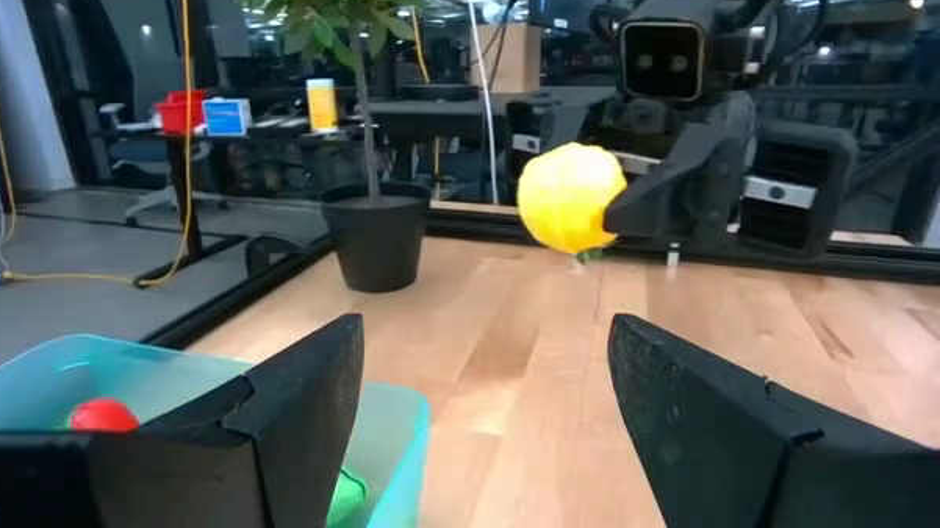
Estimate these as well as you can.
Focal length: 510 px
- Does the yellow lemon at x=573, y=181 have to be pushed rightward to align with the gripper, assuming the gripper remains in place? Write 1 for yes and 0 for no.
- 0
- Determine if the red tomato at x=100, y=413 sits right or left of the yellow lemon at x=573, y=181 in the picture.
- Left.
- To get the yellow lemon at x=573, y=181 to the red tomato at x=100, y=413, which way does it have to go in the frame: down or up?
- Down.
